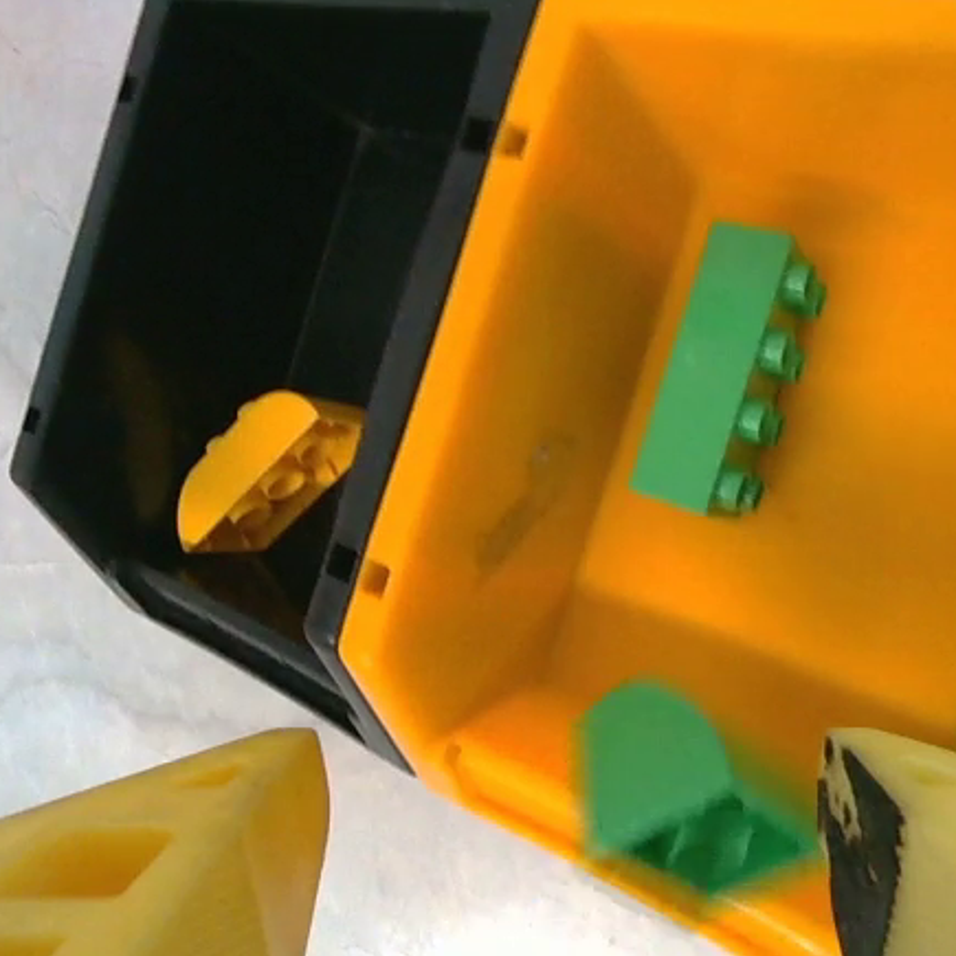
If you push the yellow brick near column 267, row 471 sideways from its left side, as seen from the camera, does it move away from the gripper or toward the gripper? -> toward the gripper
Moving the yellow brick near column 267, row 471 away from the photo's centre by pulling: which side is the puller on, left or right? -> left
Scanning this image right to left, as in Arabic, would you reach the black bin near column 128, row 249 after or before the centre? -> after
